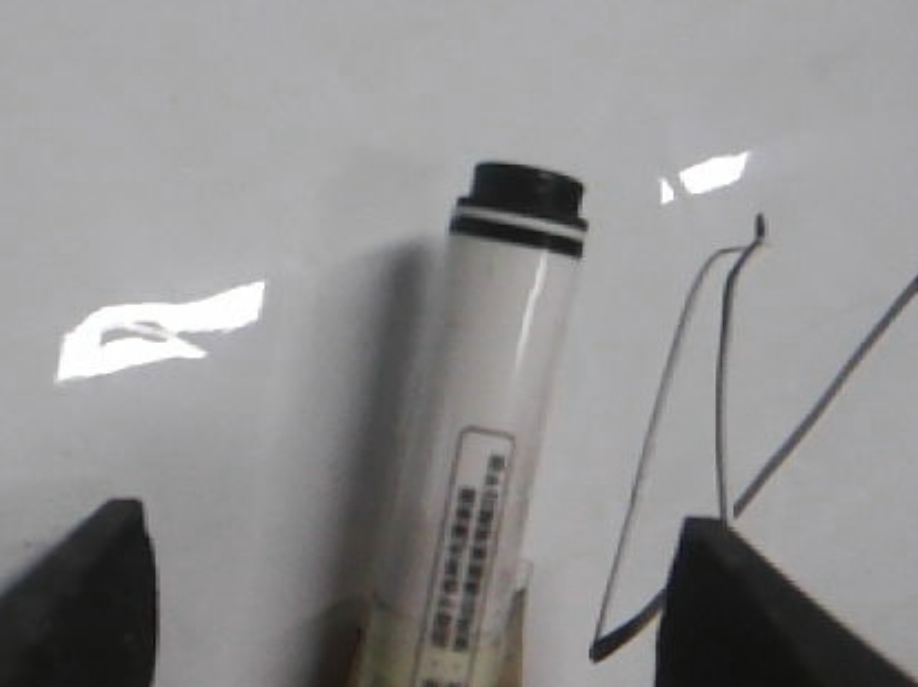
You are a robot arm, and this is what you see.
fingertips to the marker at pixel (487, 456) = 1.7cm
